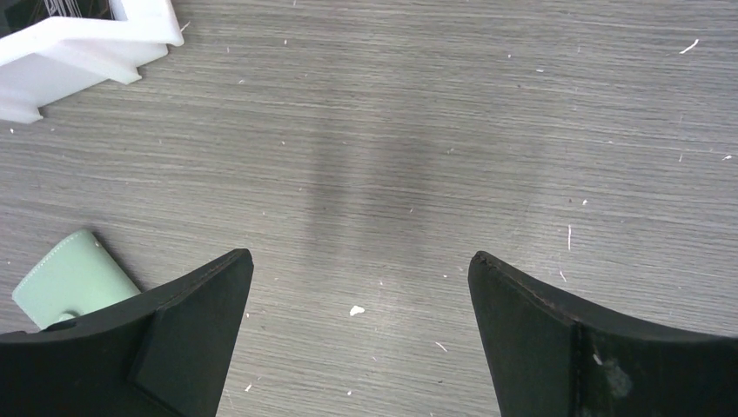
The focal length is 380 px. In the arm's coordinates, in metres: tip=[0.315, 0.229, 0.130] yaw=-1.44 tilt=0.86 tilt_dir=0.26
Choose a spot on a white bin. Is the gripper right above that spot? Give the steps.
White bin: at (70, 52)
Where the gripper would land: (384, 234)
Error right in the picture ≈ -0.179 m
Error up in the picture ≈ 0.111 m
Picture right, in the arm's axes = (cos(yaw), sin(yaw)) = (cos(-1.44), sin(-1.44)) = (0.130, -0.991)
Picture up, in the arm's axes = (-sin(yaw), cos(yaw)) = (0.991, 0.130)
Move = error right · picture right + error up · picture up = -0.179 · (0.130, -0.991) + 0.111 · (0.991, 0.130) = (0.087, 0.192) m
New position = tip + move = (0.315, 0.229) + (0.087, 0.192) = (0.402, 0.421) m
Distance to move = √(0.087² + 0.192²) = 0.211 m
Lined up (within 0.02 m)? 0.211 ≥ 0.02, so no
